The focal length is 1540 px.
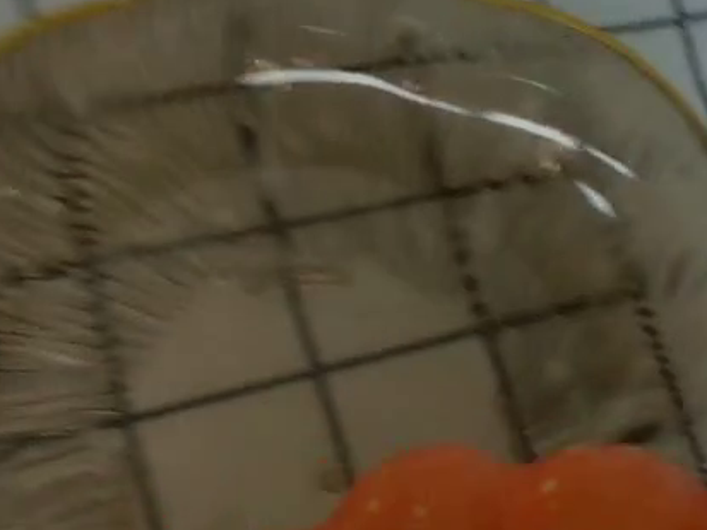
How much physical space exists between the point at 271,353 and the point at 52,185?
64mm

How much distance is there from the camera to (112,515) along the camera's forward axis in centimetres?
34.0

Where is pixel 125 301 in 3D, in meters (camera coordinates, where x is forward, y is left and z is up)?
(0.359, 0.052, -0.009)

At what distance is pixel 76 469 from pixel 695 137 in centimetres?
17.3

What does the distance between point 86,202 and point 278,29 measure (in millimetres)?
62

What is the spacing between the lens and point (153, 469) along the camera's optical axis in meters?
0.35

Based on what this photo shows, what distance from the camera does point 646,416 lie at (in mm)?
389

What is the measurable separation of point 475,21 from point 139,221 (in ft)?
0.32

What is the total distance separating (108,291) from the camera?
358 mm

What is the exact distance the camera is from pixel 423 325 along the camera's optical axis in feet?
1.26

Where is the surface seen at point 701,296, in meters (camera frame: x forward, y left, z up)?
(0.393, -0.089, -0.008)

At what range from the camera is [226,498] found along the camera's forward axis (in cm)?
35.0

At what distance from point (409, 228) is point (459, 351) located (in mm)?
34

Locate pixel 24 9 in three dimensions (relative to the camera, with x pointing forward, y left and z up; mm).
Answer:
(375, 78, 61)

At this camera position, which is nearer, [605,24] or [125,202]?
[125,202]

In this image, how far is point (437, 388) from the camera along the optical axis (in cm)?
37.9

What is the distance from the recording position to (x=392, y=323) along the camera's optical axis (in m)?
0.38

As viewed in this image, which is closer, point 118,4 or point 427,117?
point 118,4

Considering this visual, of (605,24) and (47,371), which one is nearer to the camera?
(47,371)

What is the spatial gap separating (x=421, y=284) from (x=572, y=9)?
0.10 metres

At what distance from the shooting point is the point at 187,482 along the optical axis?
0.35 meters
